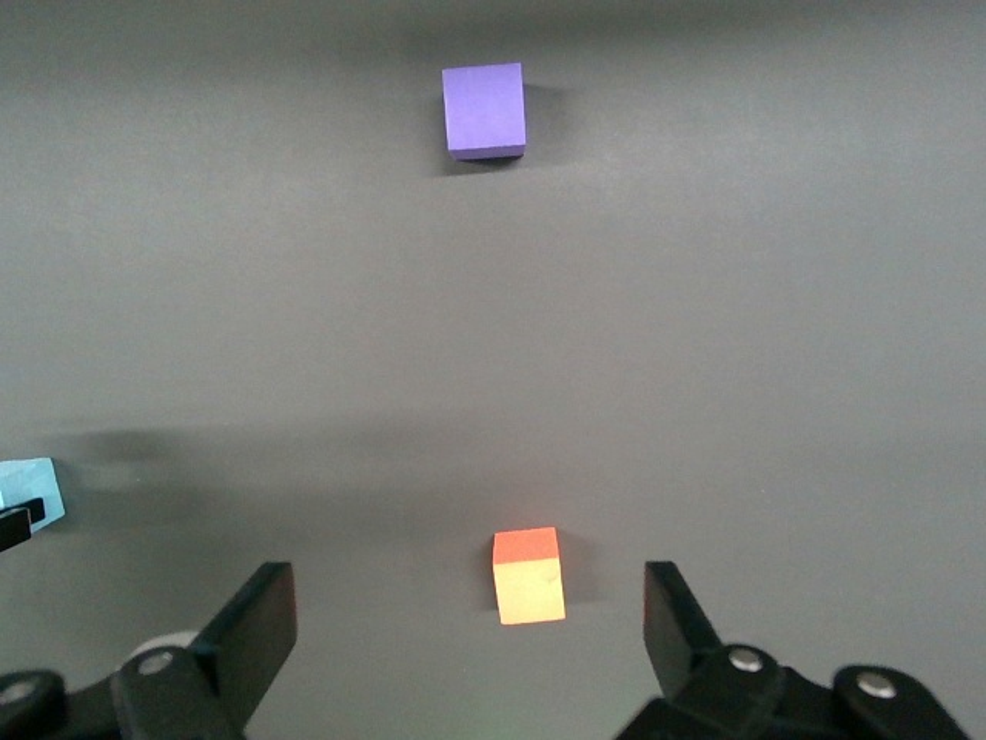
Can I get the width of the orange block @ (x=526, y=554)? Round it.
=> Edge to edge, the orange block @ (x=526, y=554) spans 0.06m.
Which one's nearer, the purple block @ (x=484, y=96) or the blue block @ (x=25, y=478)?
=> Between the purple block @ (x=484, y=96) and the blue block @ (x=25, y=478), the one closer to the camera is the purple block.
